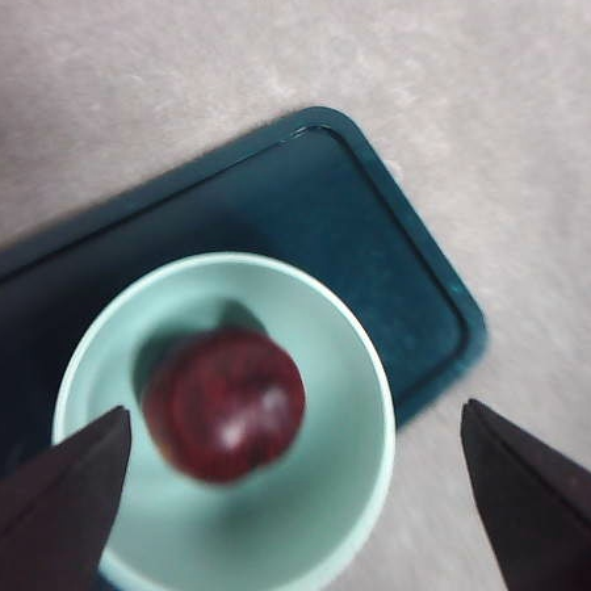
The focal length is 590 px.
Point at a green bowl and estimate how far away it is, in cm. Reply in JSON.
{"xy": [286, 525], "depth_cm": 23.3}
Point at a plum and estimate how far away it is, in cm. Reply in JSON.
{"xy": [223, 397], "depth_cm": 22.1}
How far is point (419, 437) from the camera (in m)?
0.297
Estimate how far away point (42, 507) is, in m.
0.088
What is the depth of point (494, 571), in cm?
29.0
